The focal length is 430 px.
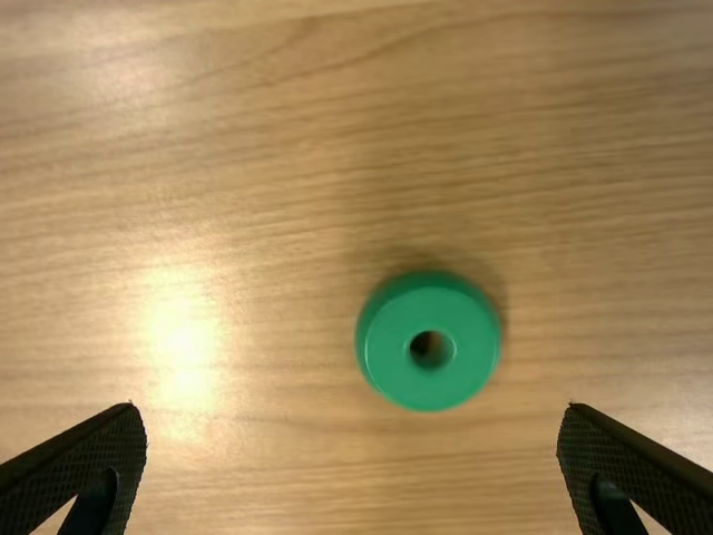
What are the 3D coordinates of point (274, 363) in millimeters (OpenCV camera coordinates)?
(-33, 42, 191)

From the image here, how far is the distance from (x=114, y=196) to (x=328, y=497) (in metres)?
0.166

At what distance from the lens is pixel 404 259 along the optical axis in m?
0.180

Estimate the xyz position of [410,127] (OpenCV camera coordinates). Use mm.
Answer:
(24, -56, 170)

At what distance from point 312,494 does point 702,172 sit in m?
0.218

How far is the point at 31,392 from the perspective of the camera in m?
0.197

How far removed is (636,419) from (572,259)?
0.082 metres

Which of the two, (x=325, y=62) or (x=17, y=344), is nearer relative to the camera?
(x=325, y=62)

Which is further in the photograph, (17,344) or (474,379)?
(17,344)

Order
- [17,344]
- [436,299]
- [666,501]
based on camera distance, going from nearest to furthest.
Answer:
[666,501], [436,299], [17,344]

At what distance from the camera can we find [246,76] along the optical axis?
16.8cm

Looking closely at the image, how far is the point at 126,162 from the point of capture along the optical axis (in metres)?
0.175

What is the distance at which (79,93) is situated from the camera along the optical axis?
0.558 ft

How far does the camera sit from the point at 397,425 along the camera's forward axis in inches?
7.69

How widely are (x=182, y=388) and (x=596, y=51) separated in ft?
0.723

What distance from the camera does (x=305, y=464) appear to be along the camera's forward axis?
0.658 ft

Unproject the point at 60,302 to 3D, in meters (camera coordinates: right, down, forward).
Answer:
(-0.127, 0.015, 0.188)

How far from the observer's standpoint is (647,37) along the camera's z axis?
0.161 meters

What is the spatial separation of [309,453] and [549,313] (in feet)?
0.407

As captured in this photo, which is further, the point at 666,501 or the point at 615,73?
the point at 615,73

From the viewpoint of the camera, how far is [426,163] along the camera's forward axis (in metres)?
0.172

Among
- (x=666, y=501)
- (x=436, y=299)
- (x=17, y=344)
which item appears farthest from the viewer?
(x=17, y=344)

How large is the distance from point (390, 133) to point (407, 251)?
4.8cm
